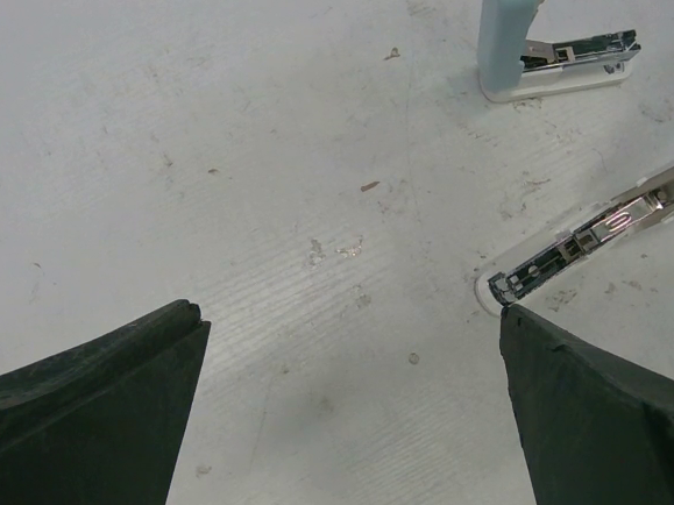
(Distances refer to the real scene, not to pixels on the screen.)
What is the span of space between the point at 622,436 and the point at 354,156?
0.27 metres

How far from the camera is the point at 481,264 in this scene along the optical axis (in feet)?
1.03

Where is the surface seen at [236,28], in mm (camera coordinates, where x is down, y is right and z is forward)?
(-147, -65, 333)

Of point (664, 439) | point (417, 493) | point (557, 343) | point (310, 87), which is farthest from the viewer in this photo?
point (310, 87)

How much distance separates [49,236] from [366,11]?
0.25 meters

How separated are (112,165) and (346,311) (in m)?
0.17

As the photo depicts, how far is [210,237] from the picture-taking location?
31.1 centimetres

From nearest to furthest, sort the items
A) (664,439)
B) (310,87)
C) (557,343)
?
1. (664,439)
2. (557,343)
3. (310,87)

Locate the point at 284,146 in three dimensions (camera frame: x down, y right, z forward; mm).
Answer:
(-67, -33, 322)

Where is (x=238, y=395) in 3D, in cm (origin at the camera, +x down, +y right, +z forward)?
(8.3, -5.7, 29.7)

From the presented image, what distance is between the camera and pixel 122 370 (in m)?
0.10

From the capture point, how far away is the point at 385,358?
303 millimetres

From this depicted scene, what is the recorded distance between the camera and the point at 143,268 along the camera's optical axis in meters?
0.31

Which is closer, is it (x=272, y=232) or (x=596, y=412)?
(x=596, y=412)

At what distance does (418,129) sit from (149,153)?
0.17 meters

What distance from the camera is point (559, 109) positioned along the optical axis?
0.33m

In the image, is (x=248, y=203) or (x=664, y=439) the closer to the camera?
(x=664, y=439)

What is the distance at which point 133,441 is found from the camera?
107mm

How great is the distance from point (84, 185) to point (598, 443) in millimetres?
313

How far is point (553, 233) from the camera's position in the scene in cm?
31.8

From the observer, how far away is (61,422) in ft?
0.27

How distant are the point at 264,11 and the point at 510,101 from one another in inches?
6.86

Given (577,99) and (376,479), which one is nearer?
(376,479)
